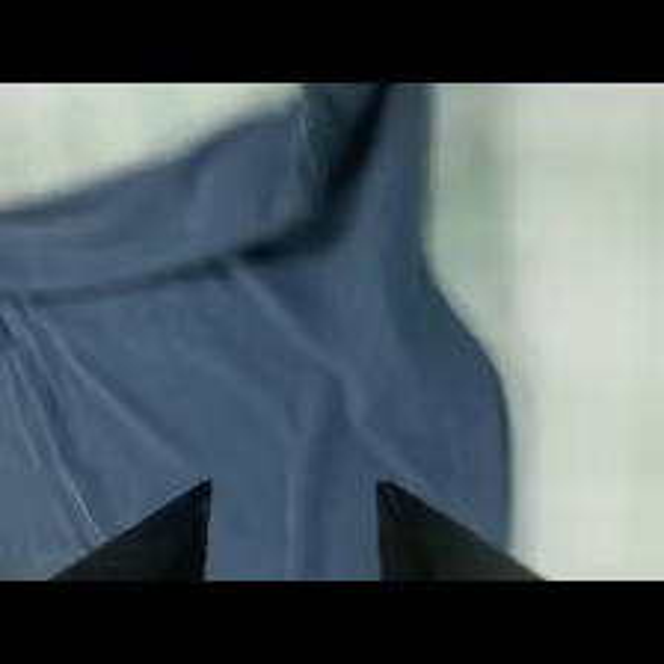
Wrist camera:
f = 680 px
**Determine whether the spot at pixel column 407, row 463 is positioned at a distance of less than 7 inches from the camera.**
No.

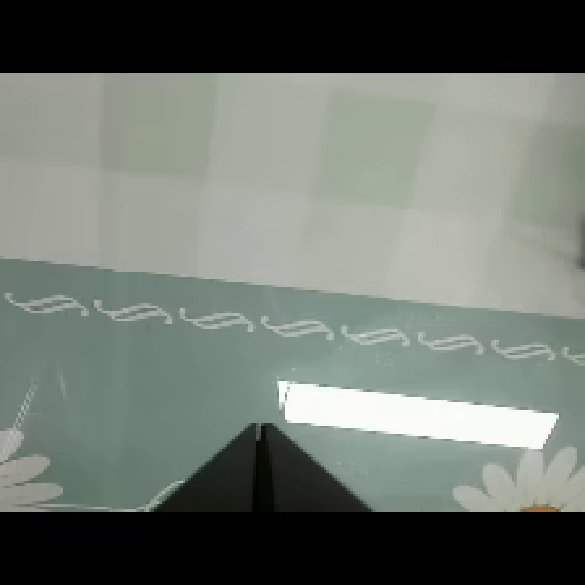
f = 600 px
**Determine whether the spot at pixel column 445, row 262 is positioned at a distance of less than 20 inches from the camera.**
Yes.

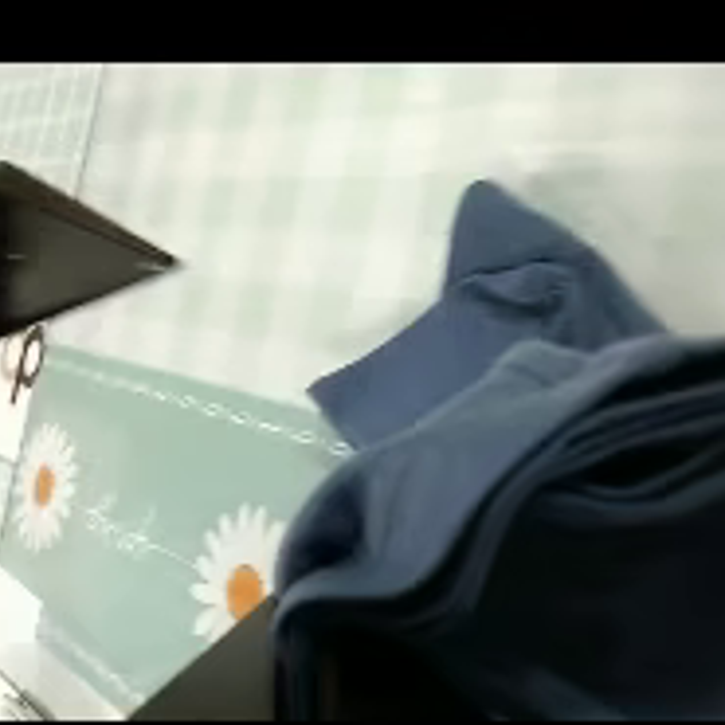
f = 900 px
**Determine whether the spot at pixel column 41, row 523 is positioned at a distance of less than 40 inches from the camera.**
Yes.

